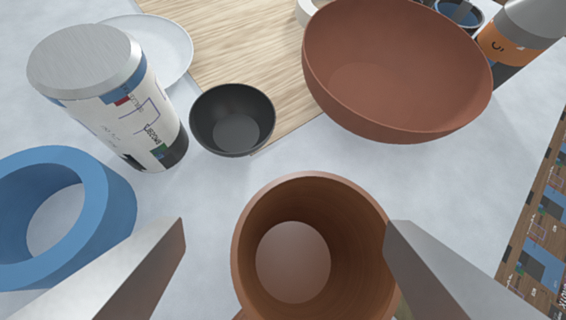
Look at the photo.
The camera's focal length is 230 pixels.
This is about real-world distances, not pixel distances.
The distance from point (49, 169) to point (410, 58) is 415 mm.
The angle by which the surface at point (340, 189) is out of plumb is 0°.
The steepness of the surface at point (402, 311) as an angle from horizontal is 90°.
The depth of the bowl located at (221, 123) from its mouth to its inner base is 31 mm.
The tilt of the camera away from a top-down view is 26°.
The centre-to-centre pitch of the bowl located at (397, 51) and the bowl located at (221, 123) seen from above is 180 mm.
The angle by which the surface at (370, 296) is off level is 89°.
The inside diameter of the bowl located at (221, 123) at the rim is 83 mm.
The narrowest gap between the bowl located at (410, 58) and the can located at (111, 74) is 131 mm.
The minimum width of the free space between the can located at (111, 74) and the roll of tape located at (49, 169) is 13 mm.
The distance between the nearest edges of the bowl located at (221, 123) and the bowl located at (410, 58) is 41 mm.
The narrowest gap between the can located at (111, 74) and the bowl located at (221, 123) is 9 mm.
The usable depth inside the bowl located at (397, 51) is 66 mm.
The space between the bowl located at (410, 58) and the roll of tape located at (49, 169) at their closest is 197 mm.
